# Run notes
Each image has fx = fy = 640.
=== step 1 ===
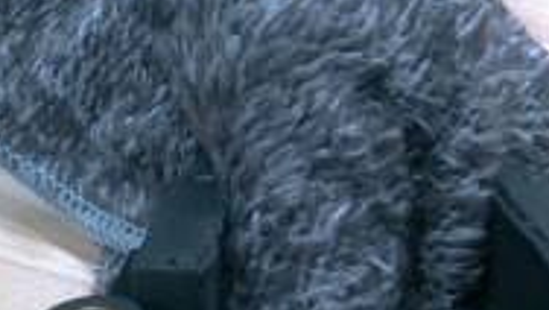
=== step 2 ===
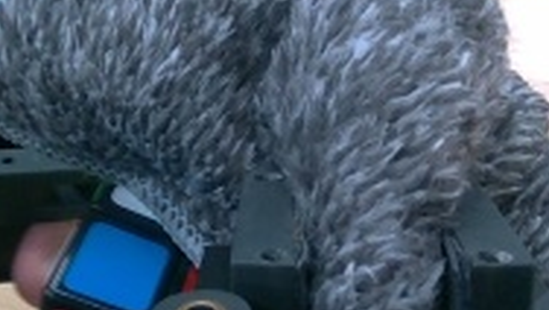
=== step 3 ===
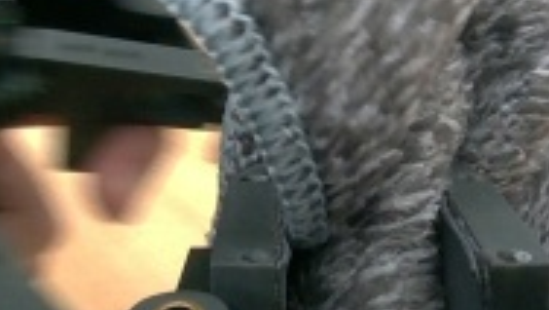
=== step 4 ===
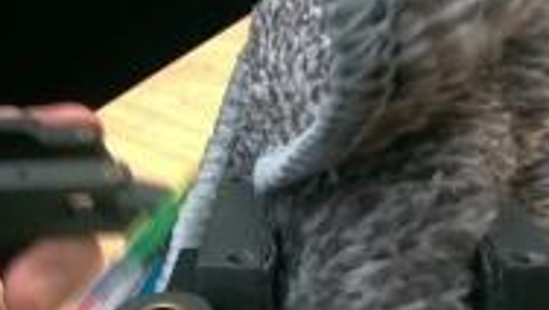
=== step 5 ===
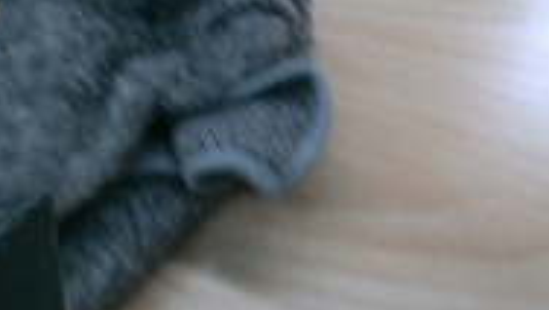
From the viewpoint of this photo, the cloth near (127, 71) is 179 mm away.
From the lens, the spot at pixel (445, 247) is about 186 mm away.
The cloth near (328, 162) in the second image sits 82 mm from the camera.
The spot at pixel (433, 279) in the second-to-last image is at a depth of 76 mm.
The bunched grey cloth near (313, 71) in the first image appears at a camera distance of 82 mm.
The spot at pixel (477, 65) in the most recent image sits 238 mm from the camera.
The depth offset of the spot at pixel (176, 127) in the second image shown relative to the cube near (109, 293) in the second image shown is -31 mm.
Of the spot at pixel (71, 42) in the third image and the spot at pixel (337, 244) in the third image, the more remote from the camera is the spot at pixel (71, 42) in the third image.
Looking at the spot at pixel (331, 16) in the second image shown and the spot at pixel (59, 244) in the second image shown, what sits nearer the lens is the spot at pixel (331, 16) in the second image shown.
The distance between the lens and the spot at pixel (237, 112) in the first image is 84 mm.
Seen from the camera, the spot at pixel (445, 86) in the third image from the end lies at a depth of 88 mm.
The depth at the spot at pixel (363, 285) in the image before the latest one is 76 mm.
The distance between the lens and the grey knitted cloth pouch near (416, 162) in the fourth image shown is 79 mm.
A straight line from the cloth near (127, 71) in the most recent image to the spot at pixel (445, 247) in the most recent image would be 105 mm long.
